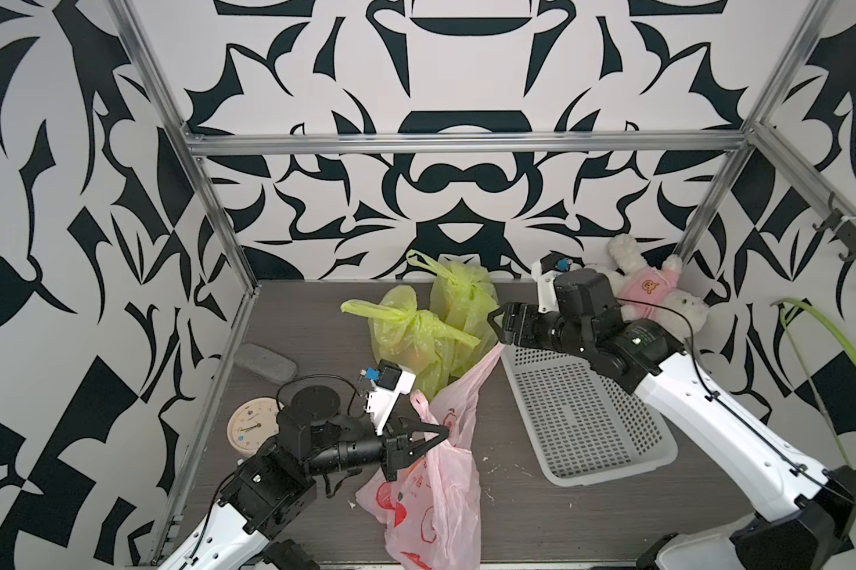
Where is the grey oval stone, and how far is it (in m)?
(277, 369), 1.008 m
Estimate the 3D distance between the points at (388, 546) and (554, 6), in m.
0.974
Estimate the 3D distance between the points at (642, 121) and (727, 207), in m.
0.304
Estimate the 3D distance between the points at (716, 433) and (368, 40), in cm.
83.8
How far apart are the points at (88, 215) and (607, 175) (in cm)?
102.6
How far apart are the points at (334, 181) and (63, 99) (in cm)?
47.6
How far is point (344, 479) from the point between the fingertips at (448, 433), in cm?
15.7
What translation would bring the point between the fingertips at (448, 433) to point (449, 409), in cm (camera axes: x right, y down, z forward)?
0.5, 0.0, 18.4
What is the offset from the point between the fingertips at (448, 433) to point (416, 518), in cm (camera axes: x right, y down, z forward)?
-5.0, 15.9, 8.6
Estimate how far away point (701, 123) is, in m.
0.933
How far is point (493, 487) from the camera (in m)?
0.873
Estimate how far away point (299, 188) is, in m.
1.049
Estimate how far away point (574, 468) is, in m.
0.891
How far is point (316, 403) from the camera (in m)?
0.514
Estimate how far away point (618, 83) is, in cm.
87.0
